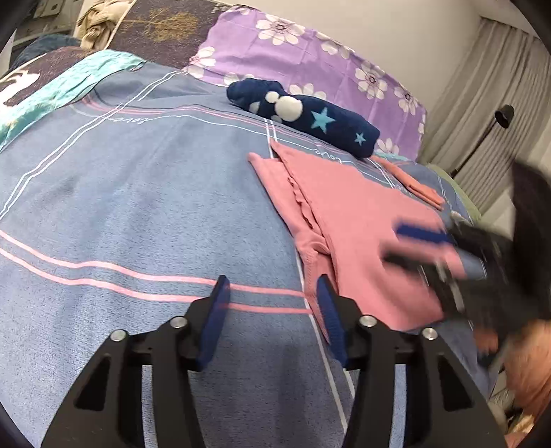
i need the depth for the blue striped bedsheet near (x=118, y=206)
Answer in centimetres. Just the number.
14.6
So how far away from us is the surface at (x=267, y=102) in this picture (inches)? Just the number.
17.5
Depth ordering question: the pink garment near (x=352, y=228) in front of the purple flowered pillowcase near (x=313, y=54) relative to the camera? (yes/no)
Yes
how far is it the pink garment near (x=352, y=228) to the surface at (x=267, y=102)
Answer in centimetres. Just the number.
36.5
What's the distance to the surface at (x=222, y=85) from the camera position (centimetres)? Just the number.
78.6
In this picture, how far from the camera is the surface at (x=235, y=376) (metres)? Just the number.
0.097
